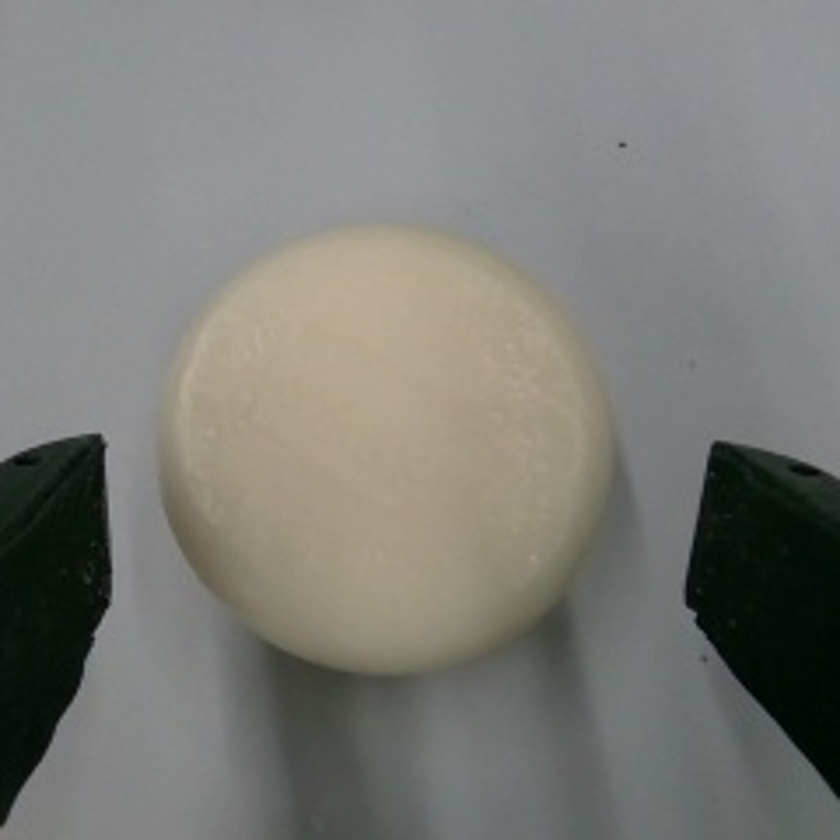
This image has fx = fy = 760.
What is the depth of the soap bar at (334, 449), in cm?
10.2
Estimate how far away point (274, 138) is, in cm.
15.4
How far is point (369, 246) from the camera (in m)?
0.109
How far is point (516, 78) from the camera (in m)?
0.155
